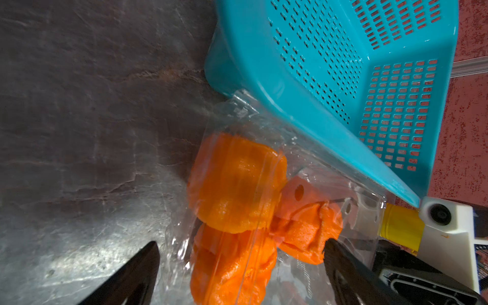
The gripper backs away from the teal basket at <344, 66> by moving to the left.
In camera directions, the lumpy orange fruit at <307, 219> must be moved to the teal basket at <344, 66> by 11 cm to the right, 18 cm up and 13 cm forward.
